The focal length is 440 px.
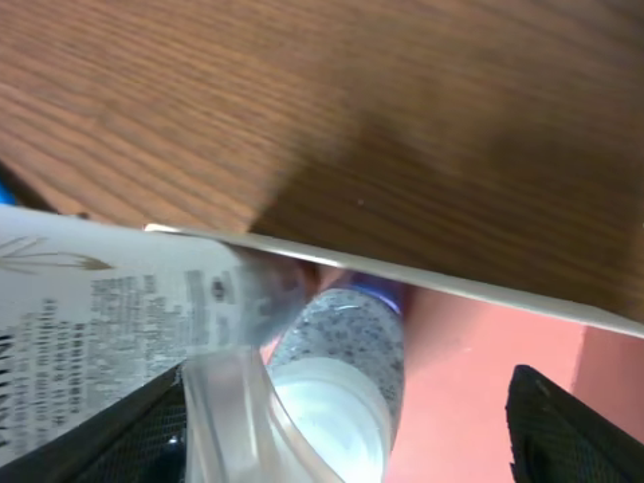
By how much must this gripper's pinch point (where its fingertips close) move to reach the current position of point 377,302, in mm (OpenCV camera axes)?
(17, -8, 93)

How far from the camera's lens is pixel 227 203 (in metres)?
0.258

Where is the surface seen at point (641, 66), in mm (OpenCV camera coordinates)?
(163, -90, 208)

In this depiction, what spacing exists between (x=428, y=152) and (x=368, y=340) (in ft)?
0.403

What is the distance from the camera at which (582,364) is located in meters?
0.209

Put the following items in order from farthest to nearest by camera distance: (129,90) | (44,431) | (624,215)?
(129,90)
(624,215)
(44,431)

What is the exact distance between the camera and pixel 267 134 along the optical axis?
0.253m

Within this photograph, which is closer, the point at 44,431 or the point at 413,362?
the point at 44,431

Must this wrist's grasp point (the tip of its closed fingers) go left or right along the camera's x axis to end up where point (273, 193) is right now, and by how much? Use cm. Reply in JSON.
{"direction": "left", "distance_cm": 3.4}

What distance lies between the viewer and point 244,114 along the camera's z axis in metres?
0.256

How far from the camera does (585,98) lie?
0.214 m

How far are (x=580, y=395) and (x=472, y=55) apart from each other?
0.183 m

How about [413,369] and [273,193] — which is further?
[273,193]

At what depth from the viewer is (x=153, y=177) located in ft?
0.882

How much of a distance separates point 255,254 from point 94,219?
15.5cm

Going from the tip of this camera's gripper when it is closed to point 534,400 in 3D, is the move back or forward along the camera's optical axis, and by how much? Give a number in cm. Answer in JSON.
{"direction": "back", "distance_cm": 1.8}

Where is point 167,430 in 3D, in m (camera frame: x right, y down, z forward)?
(-0.028, 0.034, 0.081)

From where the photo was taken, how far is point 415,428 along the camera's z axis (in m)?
0.230

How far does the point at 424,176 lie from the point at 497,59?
73mm

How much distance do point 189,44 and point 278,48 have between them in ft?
0.183

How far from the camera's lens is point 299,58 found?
24.9 centimetres

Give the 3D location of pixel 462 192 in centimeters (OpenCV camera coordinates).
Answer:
(7.5, -2.6, 22.8)

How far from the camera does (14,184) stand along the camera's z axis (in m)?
0.291

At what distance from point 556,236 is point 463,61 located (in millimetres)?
106

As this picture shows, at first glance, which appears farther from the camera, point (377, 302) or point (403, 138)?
point (403, 138)

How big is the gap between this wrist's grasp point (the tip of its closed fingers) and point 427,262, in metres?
0.148

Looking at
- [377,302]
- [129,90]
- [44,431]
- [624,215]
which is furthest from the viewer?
[129,90]
